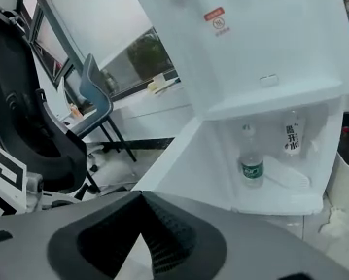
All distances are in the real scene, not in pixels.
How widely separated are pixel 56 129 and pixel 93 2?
1.155m

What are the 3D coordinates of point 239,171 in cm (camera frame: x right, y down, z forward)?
(19.8, 9.7, 44.1)

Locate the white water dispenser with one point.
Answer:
(244, 4)

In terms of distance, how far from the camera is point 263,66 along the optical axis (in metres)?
0.222

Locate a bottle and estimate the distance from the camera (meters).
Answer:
(251, 160), 0.415 meters

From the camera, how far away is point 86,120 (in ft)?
2.942

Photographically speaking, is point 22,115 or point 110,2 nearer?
point 22,115

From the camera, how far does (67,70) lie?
1.372 m

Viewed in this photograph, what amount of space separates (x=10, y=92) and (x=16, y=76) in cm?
9.6

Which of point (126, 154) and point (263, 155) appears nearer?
point (263, 155)

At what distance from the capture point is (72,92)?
1.752 metres

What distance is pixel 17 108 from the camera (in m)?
0.312

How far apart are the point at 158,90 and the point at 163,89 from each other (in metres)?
0.026

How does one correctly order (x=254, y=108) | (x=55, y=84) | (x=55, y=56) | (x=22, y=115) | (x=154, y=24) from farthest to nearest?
(x=55, y=84) > (x=55, y=56) > (x=22, y=115) > (x=254, y=108) > (x=154, y=24)

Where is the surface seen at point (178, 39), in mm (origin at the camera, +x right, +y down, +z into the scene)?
(13, -174, 222)

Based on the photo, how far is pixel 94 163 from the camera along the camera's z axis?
1.297m

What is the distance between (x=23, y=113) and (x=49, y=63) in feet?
6.575

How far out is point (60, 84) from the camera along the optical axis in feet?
3.280

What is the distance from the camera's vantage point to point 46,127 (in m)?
0.386
